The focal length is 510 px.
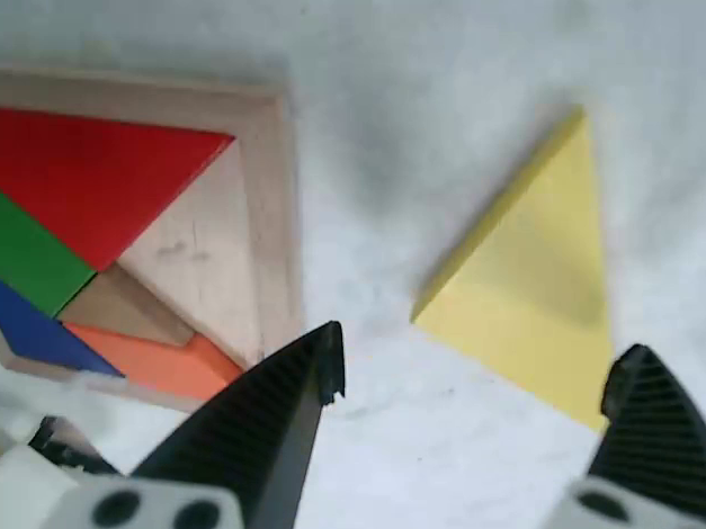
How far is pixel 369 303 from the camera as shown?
0.510ft

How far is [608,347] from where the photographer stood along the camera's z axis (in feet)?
0.46

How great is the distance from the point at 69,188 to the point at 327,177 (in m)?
0.07

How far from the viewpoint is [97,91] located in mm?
134

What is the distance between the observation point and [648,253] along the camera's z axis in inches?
4.90

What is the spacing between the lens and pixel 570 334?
14.1cm

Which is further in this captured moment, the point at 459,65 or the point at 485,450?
the point at 485,450

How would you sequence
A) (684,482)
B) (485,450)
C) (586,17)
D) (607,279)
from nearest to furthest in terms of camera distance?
1. (684,482)
2. (586,17)
3. (607,279)
4. (485,450)

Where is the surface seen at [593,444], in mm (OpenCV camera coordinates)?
(79, 59, 165)

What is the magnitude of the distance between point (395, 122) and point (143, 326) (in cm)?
11.0

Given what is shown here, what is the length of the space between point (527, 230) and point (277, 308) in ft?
0.26

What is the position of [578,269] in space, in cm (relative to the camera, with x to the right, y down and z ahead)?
(5.8, 0.1, 13.0)

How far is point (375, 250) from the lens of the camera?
0.474 feet

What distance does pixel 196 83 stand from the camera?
5.06 inches

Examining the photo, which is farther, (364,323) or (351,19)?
(364,323)

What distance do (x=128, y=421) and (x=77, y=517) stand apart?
6.80 inches

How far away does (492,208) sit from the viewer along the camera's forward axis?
128 mm

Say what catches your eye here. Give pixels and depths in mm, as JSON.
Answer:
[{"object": "yellow triangle", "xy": [534, 301], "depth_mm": 137}, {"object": "tray", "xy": [277, 221], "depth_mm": 144}]
